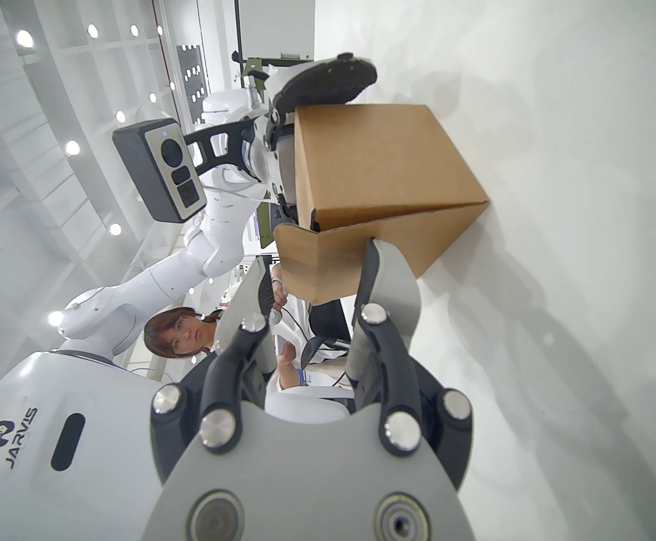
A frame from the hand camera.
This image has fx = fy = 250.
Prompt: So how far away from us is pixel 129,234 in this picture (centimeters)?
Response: 490.9

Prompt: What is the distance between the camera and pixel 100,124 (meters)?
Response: 4.255

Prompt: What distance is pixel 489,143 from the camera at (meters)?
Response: 0.102

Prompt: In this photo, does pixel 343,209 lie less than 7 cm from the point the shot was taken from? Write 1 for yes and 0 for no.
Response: 0

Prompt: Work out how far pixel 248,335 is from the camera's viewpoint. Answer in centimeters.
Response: 7.9

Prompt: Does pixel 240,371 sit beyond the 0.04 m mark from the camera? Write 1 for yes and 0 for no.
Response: 1

